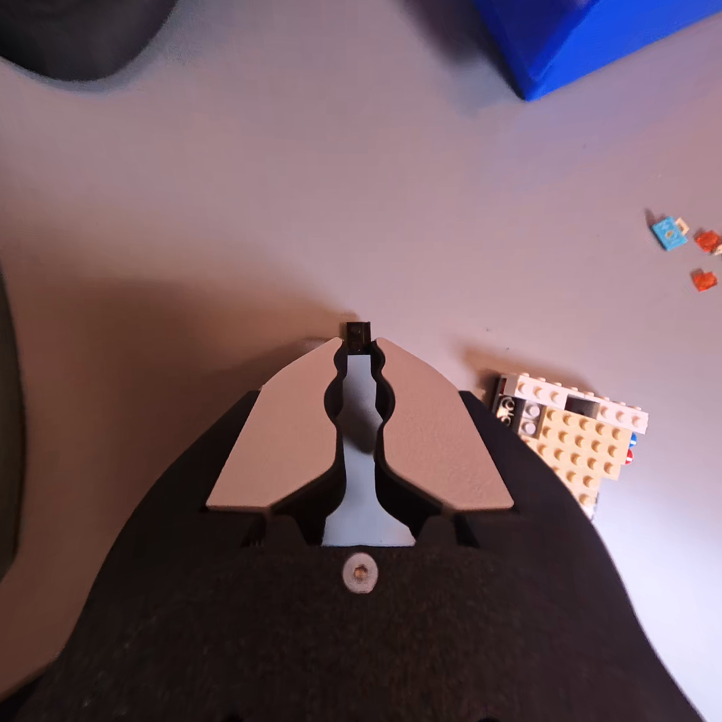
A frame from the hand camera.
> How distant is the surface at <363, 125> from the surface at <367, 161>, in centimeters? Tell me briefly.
The straight-line distance between the surface at <367, 161> and the surface at <363, 125> is 1.9 cm.
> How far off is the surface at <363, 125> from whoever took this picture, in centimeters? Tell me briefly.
Relative to the camera, the surface at <363, 125> sits at a depth of 15.7 cm.
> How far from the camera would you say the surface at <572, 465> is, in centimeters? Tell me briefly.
The z-distance from the camera to the surface at <572, 465> is 13.7 cm.
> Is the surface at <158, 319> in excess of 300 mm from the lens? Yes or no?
No
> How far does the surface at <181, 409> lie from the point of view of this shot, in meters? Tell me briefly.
From where the picture was taken, the surface at <181, 409> is about 0.145 m away.
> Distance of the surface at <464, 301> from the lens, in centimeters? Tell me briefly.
Relative to the camera, the surface at <464, 301> sits at a depth of 15.7 cm.
